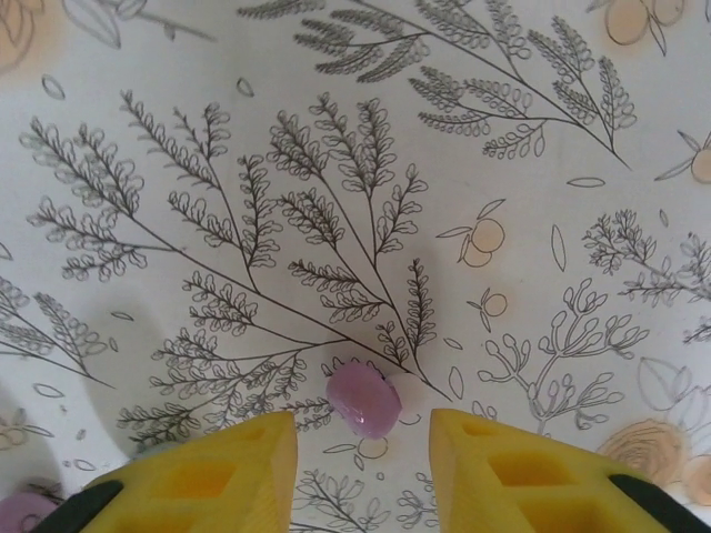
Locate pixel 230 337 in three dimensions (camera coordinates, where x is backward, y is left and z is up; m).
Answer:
(-0.110, 0.032, -0.018)

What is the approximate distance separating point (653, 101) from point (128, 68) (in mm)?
125

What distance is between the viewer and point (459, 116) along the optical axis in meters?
0.103

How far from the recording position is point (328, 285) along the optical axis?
0.110 meters

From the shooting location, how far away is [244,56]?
0.298ft

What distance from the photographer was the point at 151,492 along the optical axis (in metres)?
0.061

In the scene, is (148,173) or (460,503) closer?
(460,503)

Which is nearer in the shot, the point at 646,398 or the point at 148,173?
the point at 148,173

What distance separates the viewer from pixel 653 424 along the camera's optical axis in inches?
5.76

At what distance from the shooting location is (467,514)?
0.217 feet

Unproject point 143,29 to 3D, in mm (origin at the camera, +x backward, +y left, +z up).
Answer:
(-86, 43, 48)

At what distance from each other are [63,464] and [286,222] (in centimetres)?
8.7

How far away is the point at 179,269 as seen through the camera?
0.335 ft

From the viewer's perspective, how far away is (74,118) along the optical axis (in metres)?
0.089

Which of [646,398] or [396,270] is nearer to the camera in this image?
[396,270]

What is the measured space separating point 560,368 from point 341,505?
79 millimetres

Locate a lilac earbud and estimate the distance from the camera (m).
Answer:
(363,402), 0.115 m

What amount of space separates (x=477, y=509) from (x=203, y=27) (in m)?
0.100
